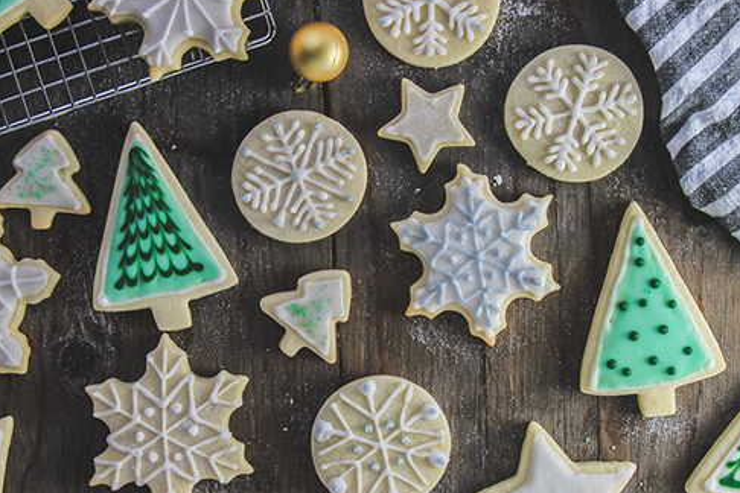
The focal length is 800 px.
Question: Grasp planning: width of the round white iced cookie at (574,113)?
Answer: 6.4 centimetres

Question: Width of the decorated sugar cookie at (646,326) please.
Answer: 5.5 centimetres

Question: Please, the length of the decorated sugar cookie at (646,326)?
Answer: 10.2 centimetres

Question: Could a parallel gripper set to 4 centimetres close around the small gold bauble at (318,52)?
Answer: yes

